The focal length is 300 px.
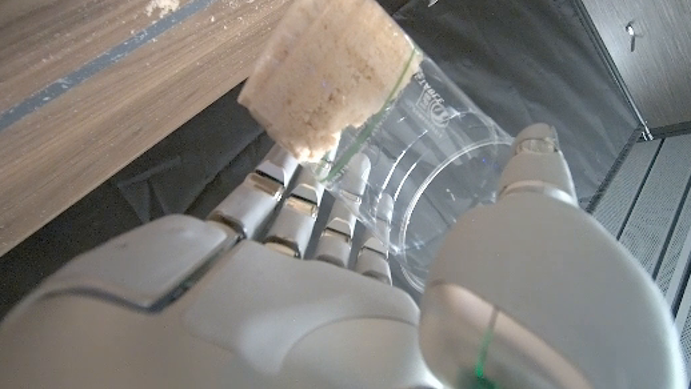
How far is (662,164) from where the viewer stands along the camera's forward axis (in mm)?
1625

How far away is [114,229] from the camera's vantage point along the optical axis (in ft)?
1.594

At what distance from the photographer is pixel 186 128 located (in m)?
0.515

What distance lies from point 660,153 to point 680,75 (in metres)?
0.419

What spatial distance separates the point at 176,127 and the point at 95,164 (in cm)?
12.4

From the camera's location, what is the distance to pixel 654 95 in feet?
5.497

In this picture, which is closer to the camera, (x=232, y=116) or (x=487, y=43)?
(x=232, y=116)

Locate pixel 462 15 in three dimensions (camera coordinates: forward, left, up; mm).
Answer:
(726, -296, 418)

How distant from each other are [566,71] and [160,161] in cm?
106.2

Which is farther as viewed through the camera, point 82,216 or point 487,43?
point 487,43

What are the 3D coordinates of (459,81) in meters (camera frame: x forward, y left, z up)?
(0.710, -0.283, 0.256)

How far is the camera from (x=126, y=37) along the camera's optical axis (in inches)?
9.67

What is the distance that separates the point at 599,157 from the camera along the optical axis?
2.884 feet

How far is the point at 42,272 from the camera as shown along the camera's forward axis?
0.458 metres

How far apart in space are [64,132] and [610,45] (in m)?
2.430

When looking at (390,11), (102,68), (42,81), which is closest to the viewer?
(42,81)

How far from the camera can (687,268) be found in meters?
1.200

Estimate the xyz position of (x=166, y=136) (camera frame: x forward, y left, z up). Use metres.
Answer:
(0.505, 0.291, 0.088)

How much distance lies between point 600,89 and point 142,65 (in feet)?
3.897

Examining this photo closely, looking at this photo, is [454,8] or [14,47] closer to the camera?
[14,47]

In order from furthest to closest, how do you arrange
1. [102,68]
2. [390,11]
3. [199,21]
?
[390,11] → [199,21] → [102,68]

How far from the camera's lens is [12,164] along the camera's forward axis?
0.277 metres

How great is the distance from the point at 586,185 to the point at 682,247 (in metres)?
0.951
